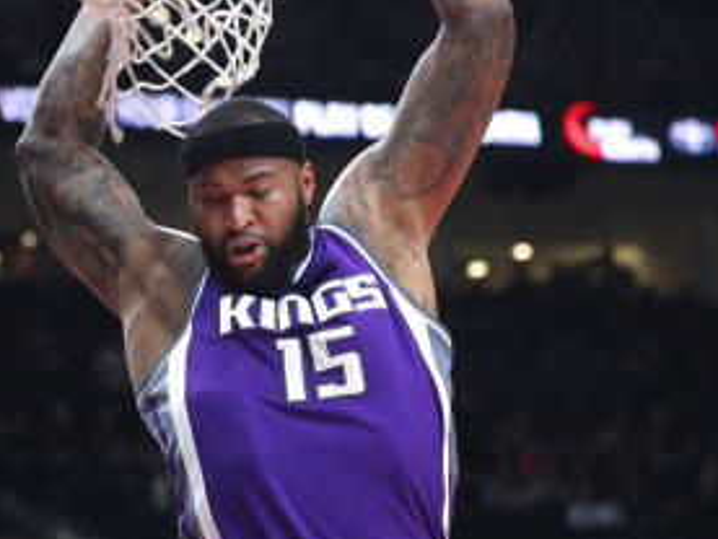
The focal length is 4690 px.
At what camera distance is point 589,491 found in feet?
143

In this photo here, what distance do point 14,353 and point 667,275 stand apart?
64.3ft

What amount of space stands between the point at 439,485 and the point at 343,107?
39779 mm

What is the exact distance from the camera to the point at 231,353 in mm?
7673

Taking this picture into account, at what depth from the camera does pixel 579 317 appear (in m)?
53.0

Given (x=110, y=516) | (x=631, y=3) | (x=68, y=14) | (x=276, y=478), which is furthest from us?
(x=631, y=3)

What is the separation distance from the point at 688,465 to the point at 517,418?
199cm

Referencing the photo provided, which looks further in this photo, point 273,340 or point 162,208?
point 162,208

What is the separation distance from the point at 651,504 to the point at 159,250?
3584 centimetres

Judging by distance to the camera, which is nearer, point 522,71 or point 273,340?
point 273,340

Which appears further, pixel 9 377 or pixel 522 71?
pixel 522 71

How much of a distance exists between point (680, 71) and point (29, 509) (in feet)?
63.3

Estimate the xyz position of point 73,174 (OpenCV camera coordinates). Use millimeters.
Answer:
(-510, -169, 8383)

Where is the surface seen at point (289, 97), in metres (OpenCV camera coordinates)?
(-0.70, -1.72, 46.69)

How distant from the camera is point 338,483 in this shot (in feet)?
24.5

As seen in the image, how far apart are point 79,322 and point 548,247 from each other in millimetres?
16179

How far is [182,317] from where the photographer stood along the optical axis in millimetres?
7894

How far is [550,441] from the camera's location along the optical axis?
152 ft

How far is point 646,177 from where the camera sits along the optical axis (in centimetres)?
5822

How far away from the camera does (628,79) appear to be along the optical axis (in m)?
55.0

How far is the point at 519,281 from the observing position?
53173 millimetres

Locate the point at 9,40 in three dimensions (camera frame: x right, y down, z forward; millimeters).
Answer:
(-3575, -2344, 47888)

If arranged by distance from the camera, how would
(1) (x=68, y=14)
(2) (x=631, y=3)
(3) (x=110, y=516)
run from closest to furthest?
(3) (x=110, y=516) < (1) (x=68, y=14) < (2) (x=631, y=3)
